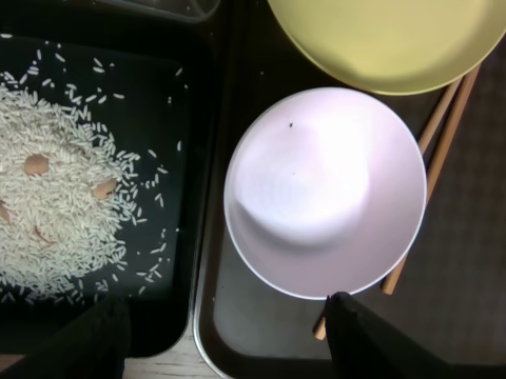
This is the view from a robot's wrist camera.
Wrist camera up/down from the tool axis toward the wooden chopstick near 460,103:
up
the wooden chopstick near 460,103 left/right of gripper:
right
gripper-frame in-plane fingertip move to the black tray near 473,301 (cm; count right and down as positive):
19.5, 12.3
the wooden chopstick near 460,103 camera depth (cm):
24.4
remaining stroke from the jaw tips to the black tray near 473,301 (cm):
13.0
